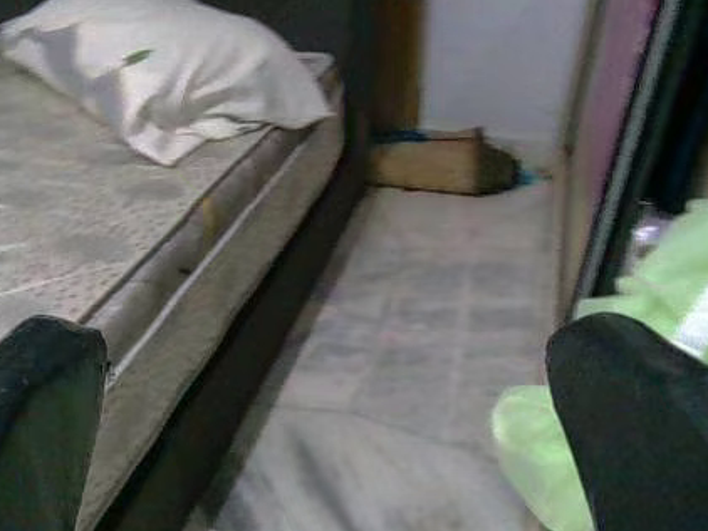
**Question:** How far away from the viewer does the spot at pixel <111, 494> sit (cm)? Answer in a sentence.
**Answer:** It's 73.3 centimeters away.

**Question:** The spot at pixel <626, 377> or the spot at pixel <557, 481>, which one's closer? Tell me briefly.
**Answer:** Going with the spot at pixel <626, 377>.

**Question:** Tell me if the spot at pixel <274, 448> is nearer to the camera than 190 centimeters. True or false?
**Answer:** True.

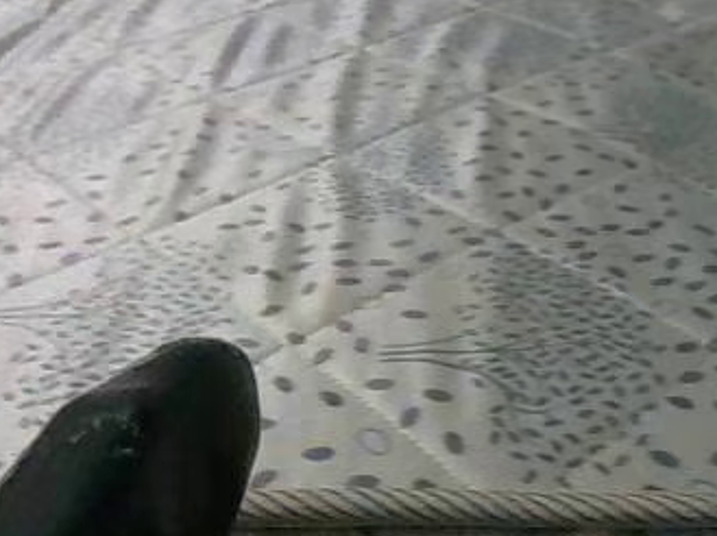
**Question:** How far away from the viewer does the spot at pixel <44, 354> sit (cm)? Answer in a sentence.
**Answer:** It's 30.4 centimeters away.

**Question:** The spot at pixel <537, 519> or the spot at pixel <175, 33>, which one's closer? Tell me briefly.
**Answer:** Going with the spot at pixel <537, 519>.

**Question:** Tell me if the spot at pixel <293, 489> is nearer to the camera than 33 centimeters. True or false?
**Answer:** True.

